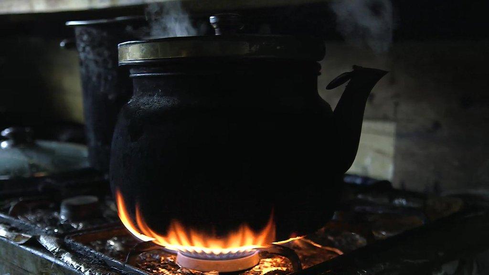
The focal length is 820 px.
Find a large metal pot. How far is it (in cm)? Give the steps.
Pixel: (232, 133)
Opposite edges: (113, 142), (360, 125)
Size in pixels = √((360 - 113)² + (142 - 125)²) = 248 px
Actual size ≈ 26.7 cm
Distance from the camera = focal length × actual size / size in pixels = 820 × 26.7 / 248 = 88.3 cm
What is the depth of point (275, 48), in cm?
87.8
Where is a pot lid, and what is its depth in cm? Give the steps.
Pixel: (222, 44)
Opposite edges: (118, 47), (324, 44)
Size in pixels = √((324 - 118)² + (47 - 44)²) = 206 px
Actual size ≈ 21.9 cm
Distance from the camera = focal length × actual size / size in pixels = 820 × 21.9 / 206 = 87.2 cm
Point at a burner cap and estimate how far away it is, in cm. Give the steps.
Pixel: (218, 262)
Opposite edges: (176, 262), (259, 261)
Size in pixels = √((259 - 176)² + (262 - 261)²) = 83 px
Actual size ≈ 9.7 cm
Distance from the camera = focal length × actual size / size in pixels = 820 × 9.7 / 83 = 95.8 cm
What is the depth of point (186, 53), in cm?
87.1
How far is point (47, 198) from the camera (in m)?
1.301
